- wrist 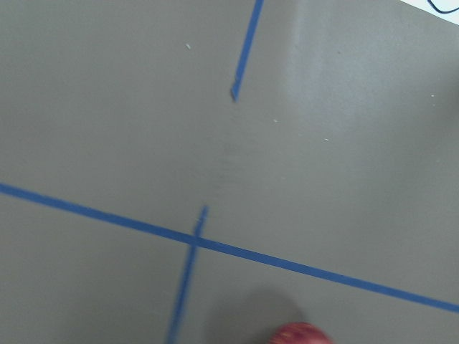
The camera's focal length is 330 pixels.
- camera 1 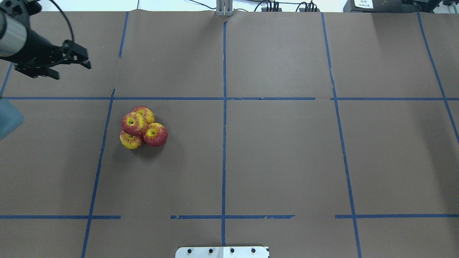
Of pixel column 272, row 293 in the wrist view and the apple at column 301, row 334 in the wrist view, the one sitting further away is pixel column 272, row 293 in the wrist view.
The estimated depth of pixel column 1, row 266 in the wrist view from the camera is 325 millimeters.
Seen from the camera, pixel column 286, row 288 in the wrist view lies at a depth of 376 millimeters.
